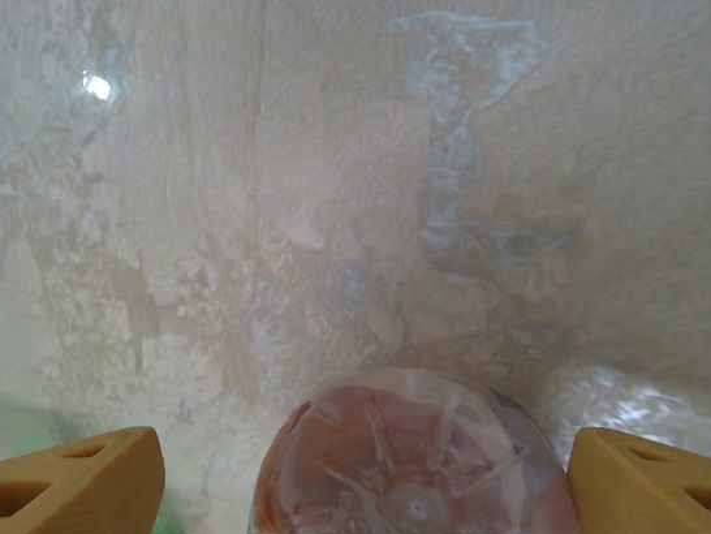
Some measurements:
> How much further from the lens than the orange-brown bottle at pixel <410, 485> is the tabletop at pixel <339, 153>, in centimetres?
3.3 cm
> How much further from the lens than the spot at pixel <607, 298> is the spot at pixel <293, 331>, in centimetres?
4.9 cm
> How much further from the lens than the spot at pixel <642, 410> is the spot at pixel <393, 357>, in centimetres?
3.0 cm
